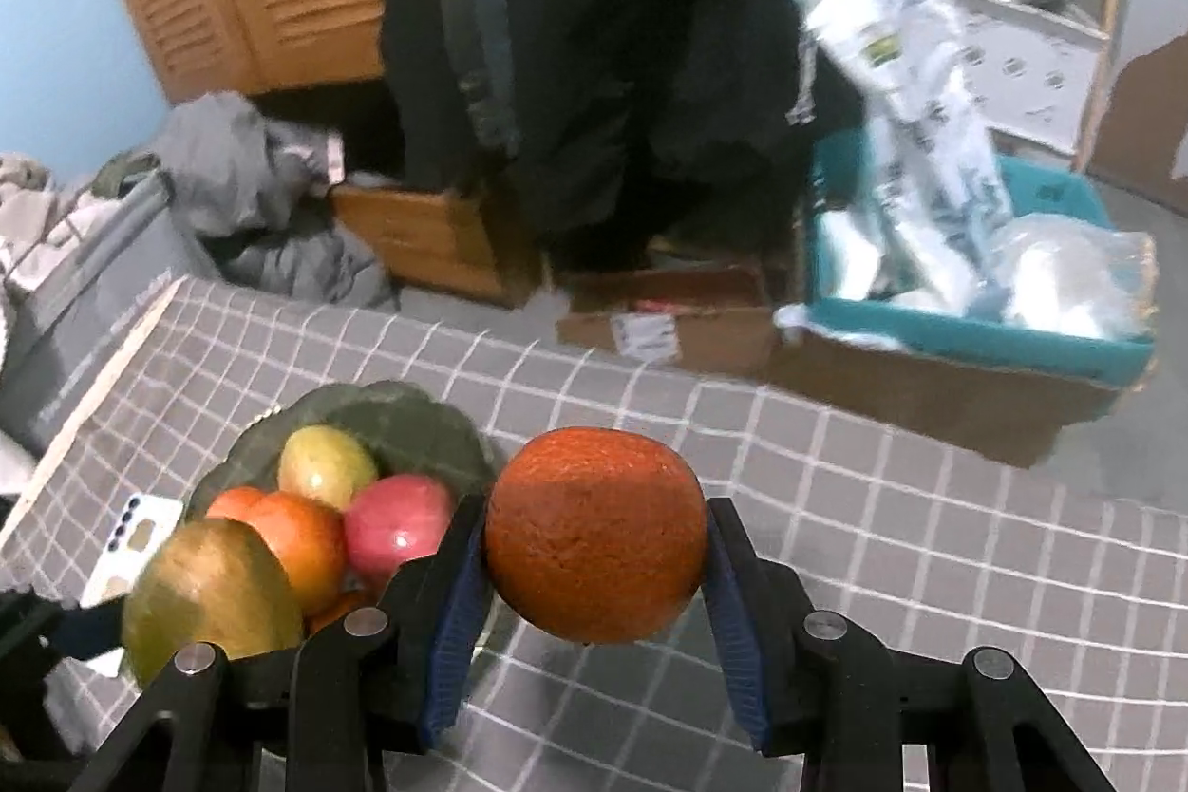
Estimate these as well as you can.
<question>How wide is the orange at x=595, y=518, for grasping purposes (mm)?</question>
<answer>40</answer>
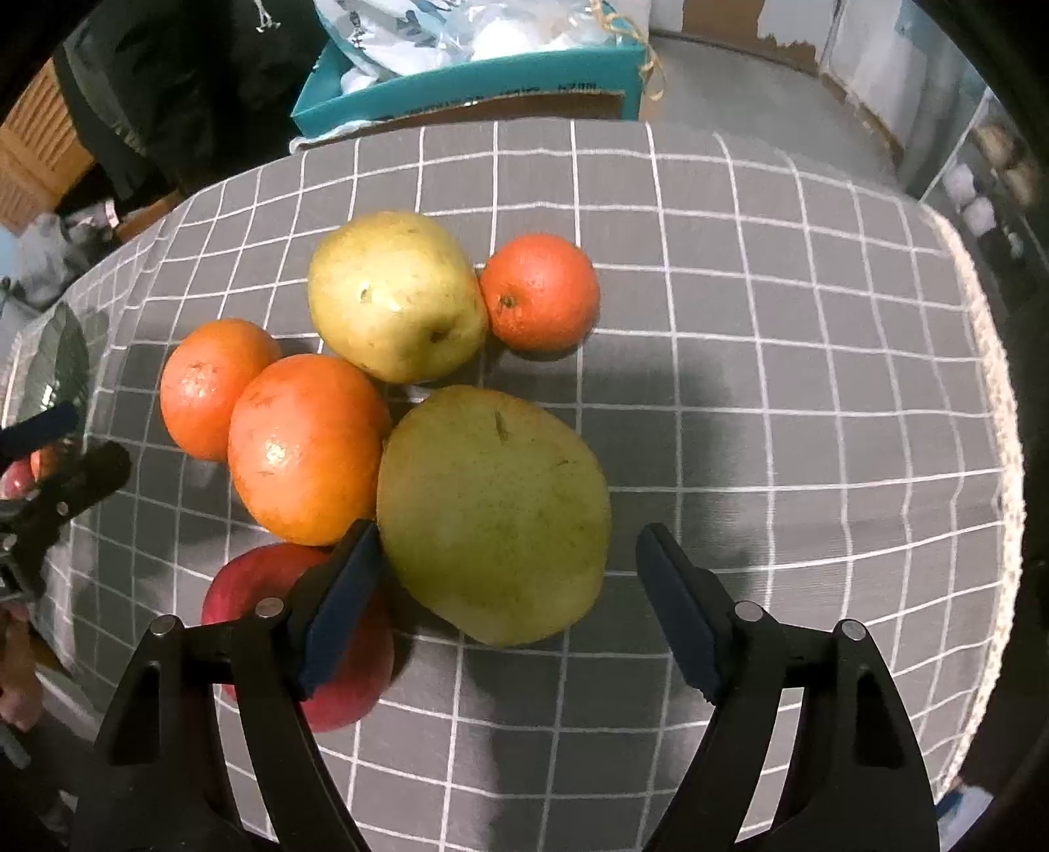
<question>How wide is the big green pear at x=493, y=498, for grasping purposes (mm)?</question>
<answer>63</answer>
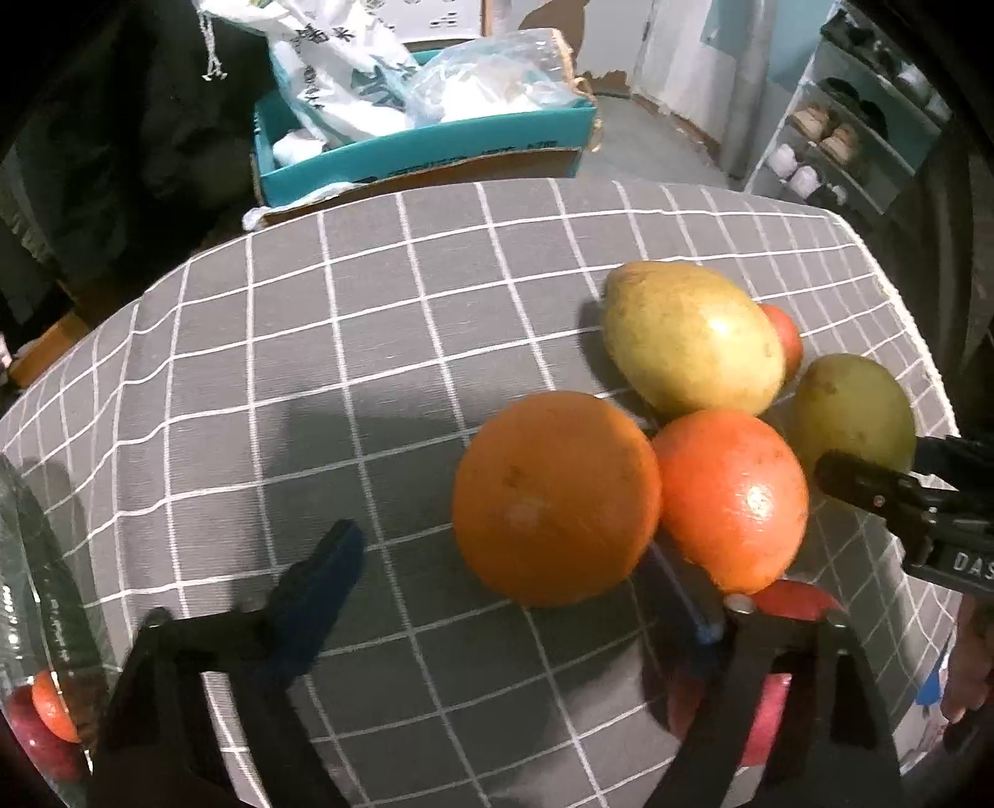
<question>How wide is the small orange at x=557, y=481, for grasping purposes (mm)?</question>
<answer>53</answer>
